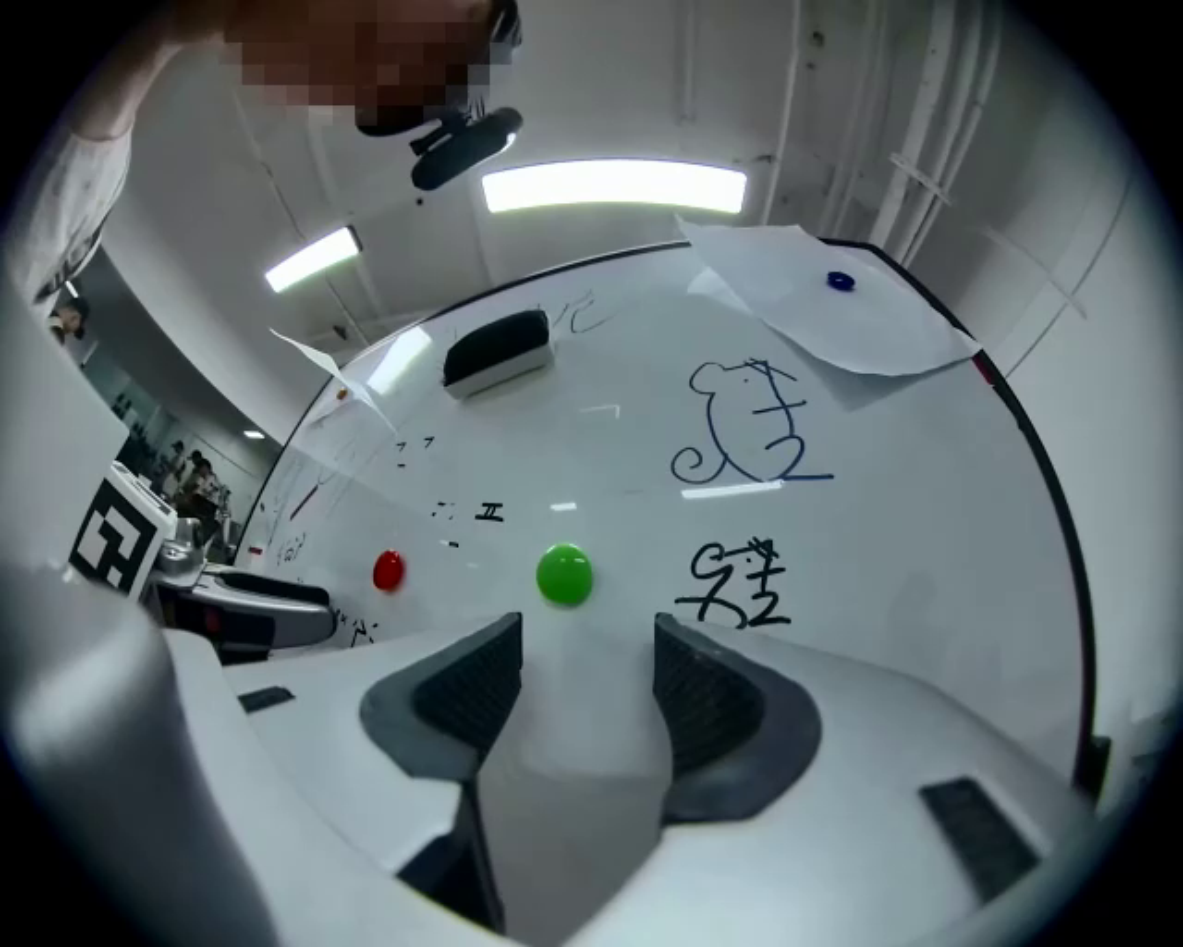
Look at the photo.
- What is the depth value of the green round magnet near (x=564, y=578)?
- 13.4 cm
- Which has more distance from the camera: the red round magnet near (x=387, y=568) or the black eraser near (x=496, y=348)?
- the black eraser
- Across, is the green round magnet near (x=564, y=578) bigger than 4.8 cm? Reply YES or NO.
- NO
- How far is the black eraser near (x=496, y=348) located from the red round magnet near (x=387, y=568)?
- 19.9 cm
